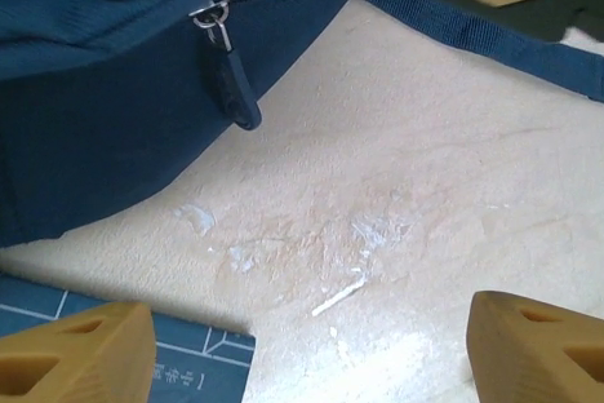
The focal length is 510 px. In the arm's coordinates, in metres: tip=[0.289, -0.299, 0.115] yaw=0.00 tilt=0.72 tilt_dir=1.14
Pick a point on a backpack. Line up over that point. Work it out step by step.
Backpack: pixel (39, 129)
Where the gripper would land: (219, 277)
Offset right in the image ≈ -0.061 m
Offset up in the image ≈ 0.047 m
Image right, in the arm's axes = (cos(yaw), sin(yaw)) = (cos(0.00), sin(0.00)) = (1.000, 0.000)
Image up, in the arm's axes = (-sin(yaw), cos(yaw)) = (0.000, 1.000)
Move = offset right * image right + offset up * image up = -0.061 * (1.000, 0.000) + 0.047 * (0.000, 1.000) = (-0.061, 0.047) m
New position = tip + move = (0.289, -0.299) + (-0.061, 0.047) = (0.228, -0.252) m
Distance to move = sqrt((-0.061)^2 + 0.047^2) = 0.077 m
Lined up to begin with (within 0.02 m)? 0.077 >= 0.02, so no
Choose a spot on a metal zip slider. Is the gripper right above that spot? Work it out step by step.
Metal zip slider: pixel (239, 103)
Where the gripper would land: (219, 277)
Offset right in the image ≈ 0.000 m
Offset up in the image ≈ 0.059 m
Image right, in the arm's axes = (cos(yaw), sin(yaw)) = (cos(0.00), sin(0.00)) = (1.000, 0.000)
Image up, in the arm's axes = (-sin(yaw), cos(yaw)) = (0.000, 1.000)
Move = offset right * image right + offset up * image up = 0.000 * (1.000, 0.000) + 0.059 * (0.000, 1.000) = (0.000, 0.059) m
New position = tip + move = (0.289, -0.299) + (0.000, 0.059) = (0.289, -0.240) m
Distance to move = sqrt(0.000^2 + 0.059^2) = 0.059 m
Lined up (within 0.02 m)? 0.059 >= 0.02, so no
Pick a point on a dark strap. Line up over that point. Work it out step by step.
Dark strap: pixel (586, 72)
Where the gripper would land: (219, 277)
Offset right in the image ≈ 0.180 m
Offset up in the image ≈ 0.095 m
Image right, in the arm's axes = (cos(yaw), sin(yaw)) = (cos(0.00), sin(0.00)) = (1.000, 0.000)
Image up, in the arm's axes = (-sin(yaw), cos(yaw)) = (0.000, 1.000)
Move = offset right * image right + offset up * image up = 0.180 * (1.000, 0.000) + 0.095 * (0.000, 1.000) = (0.180, 0.095) m
New position = tip + move = (0.289, -0.299) + (0.180, 0.095) = (0.469, -0.204) m
Distance to move = sqrt(0.180^2 + 0.095^2) = 0.204 m
Lined up to begin with (within 0.02 m)? 0.204 >= 0.02, so no
